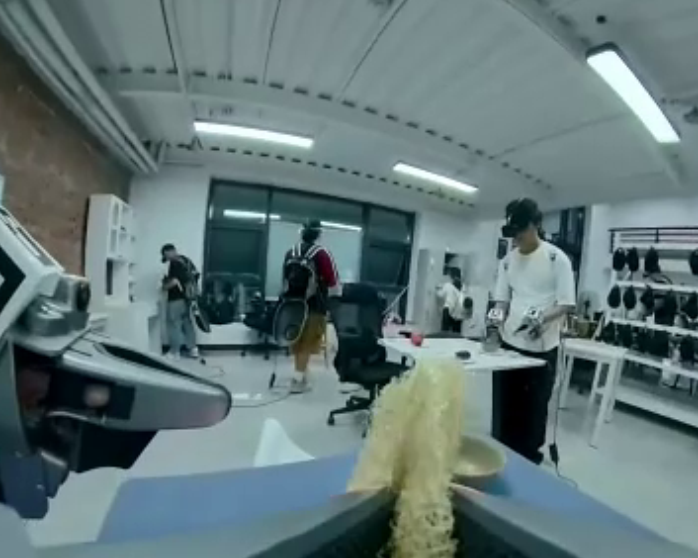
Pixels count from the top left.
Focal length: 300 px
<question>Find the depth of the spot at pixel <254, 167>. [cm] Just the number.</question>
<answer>459.1</answer>
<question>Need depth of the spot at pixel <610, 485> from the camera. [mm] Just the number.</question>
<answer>1045</answer>
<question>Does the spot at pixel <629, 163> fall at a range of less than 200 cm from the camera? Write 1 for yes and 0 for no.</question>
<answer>0</answer>
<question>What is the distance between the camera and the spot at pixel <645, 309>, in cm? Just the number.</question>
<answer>205.0</answer>
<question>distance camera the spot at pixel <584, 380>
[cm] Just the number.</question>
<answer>277.5</answer>
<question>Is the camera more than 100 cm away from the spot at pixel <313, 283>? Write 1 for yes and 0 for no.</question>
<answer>1</answer>
